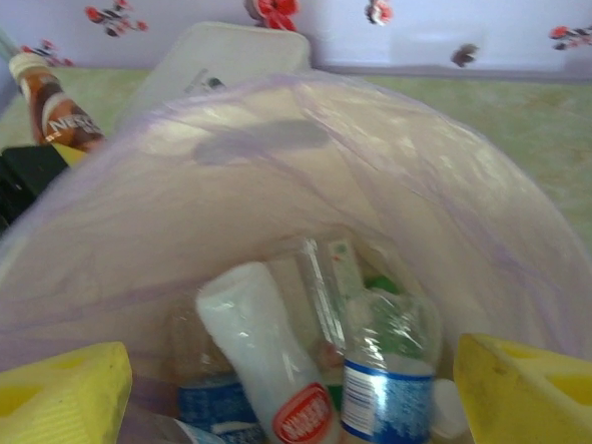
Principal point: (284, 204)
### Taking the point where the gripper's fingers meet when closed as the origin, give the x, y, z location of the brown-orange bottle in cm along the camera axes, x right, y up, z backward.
[-20.6, 11.1, -25.9]

